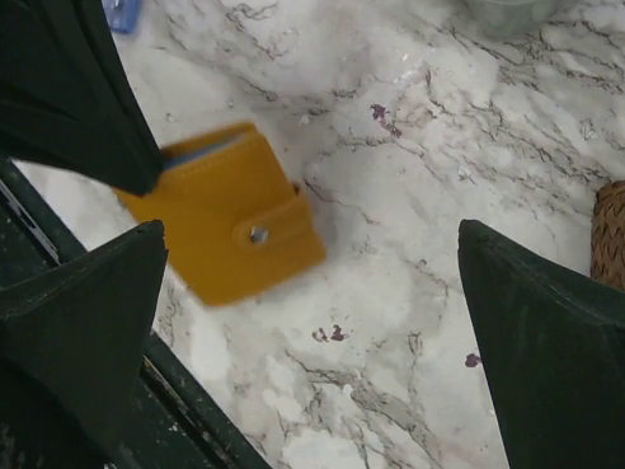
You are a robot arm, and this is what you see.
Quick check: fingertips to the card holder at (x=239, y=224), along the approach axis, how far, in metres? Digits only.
0.051
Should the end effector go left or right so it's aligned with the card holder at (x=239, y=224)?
left
